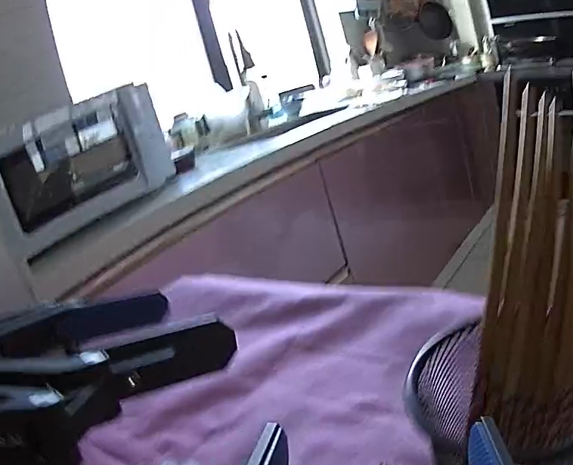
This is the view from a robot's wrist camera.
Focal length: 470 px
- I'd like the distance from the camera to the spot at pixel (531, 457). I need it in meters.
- Roughly 0.114 meters.
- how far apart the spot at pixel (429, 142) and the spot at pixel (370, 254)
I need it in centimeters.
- Roughly 61.6 centimeters.
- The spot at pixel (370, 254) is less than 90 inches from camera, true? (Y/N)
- Y.
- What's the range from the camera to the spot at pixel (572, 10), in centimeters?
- Roughly 194.7 centimeters.
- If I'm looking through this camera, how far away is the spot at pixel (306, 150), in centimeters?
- Roughly 112.4 centimeters.
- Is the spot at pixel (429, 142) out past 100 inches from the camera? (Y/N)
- N.
